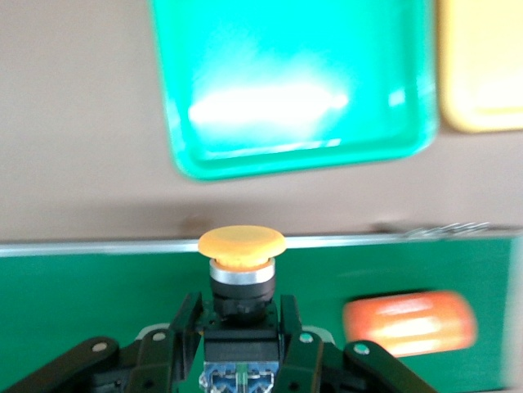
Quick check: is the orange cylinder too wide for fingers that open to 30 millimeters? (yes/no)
yes
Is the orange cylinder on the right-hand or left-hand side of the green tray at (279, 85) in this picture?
right
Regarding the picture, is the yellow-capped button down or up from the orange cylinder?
up
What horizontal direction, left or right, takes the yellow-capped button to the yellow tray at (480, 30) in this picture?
right
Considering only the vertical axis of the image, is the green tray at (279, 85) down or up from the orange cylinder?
up
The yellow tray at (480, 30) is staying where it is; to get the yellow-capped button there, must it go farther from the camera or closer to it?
farther
